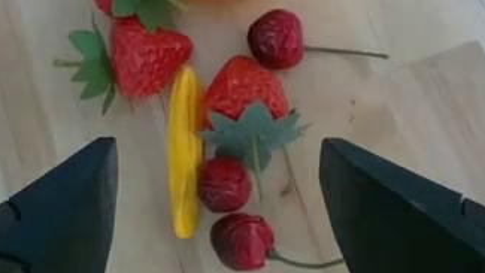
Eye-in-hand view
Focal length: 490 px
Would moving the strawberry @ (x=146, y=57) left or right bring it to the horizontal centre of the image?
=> right
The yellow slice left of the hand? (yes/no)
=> yes
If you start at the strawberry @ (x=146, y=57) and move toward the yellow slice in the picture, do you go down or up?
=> down
